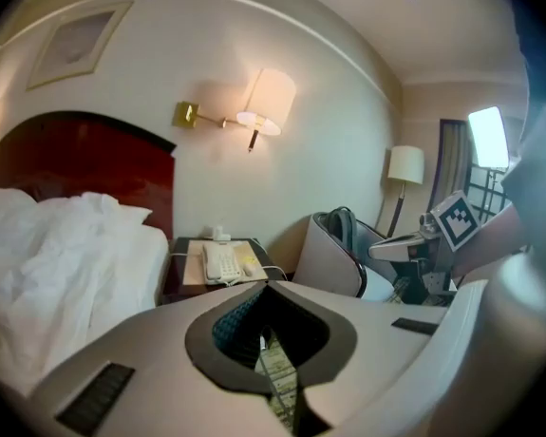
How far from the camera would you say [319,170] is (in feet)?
3.501

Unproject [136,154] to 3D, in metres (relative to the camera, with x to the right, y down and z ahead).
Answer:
(-0.695, -0.316, 0.512)

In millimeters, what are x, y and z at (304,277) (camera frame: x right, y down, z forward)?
(234, 444, 1034)

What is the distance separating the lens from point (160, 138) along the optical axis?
1.804ft

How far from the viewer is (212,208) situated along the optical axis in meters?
0.816

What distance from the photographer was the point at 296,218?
1.130 metres

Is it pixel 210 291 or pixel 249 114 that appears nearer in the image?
pixel 210 291

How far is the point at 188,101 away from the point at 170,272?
0.845 metres

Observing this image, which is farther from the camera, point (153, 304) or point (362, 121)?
point (362, 121)

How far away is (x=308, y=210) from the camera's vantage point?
1.152 metres

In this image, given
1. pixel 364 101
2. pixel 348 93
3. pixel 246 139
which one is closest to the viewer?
pixel 246 139

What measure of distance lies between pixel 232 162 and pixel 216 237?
45.1cm

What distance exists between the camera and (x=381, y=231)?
1.862 meters

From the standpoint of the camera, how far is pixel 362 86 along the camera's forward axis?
982 mm

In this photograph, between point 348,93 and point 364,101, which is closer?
point 348,93

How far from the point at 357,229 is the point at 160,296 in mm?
1512

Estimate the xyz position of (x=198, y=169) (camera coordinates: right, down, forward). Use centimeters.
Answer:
(-40.6, -26.6, 70.6)

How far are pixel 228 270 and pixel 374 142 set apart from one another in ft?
5.998

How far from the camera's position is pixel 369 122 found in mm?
1166

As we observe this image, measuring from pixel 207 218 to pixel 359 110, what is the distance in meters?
1.622

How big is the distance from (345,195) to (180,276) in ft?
4.639

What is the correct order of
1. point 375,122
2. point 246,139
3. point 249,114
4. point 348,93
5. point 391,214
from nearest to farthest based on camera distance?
point 249,114, point 246,139, point 348,93, point 375,122, point 391,214

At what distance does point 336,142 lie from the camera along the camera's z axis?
1.051 meters
